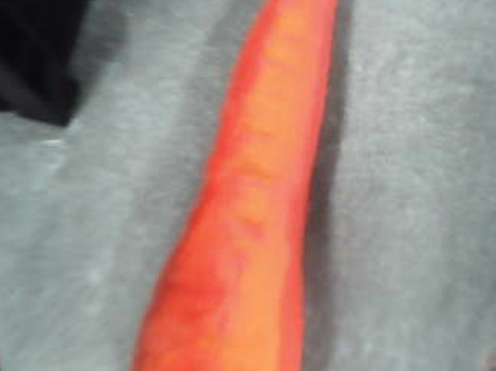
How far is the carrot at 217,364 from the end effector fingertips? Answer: 2.2 centimetres
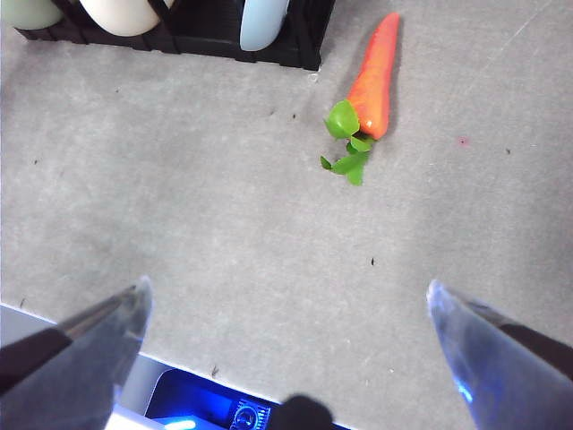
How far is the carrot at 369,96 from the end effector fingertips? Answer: 26.3 centimetres
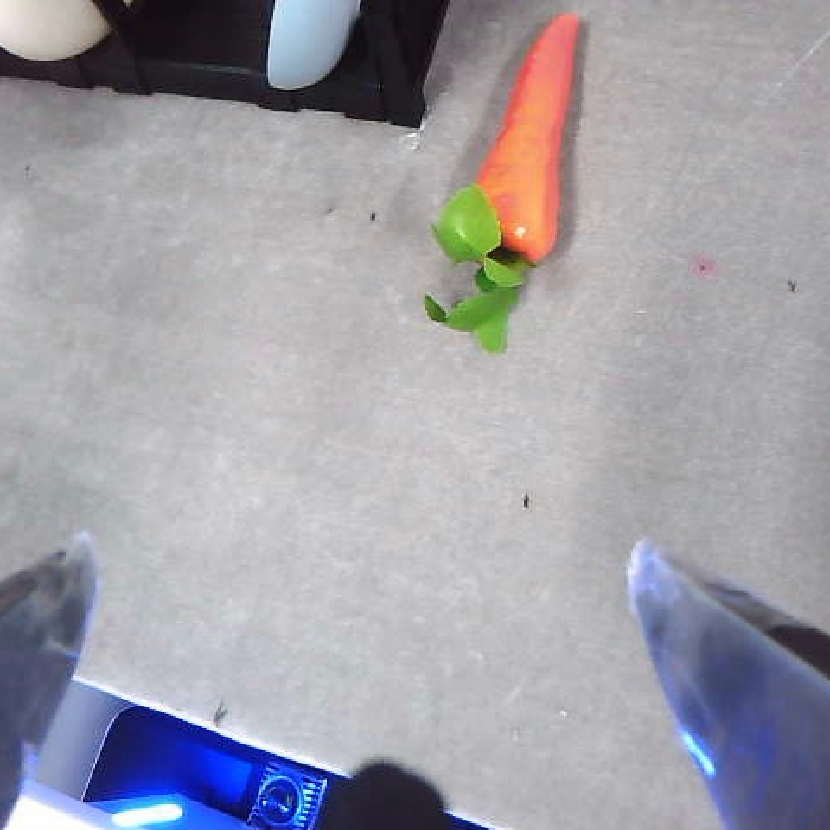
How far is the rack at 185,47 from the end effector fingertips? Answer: 38.9 centimetres
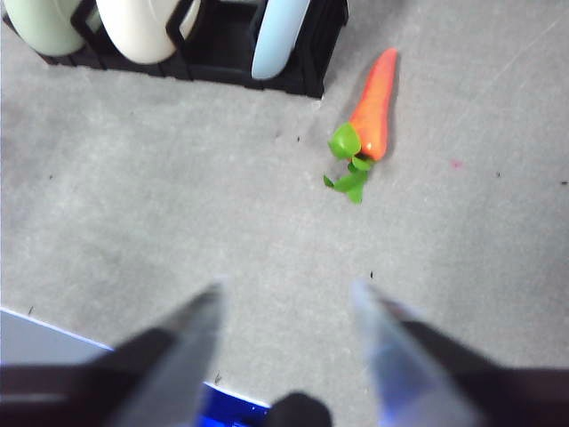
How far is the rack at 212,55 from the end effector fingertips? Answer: 41.6 centimetres
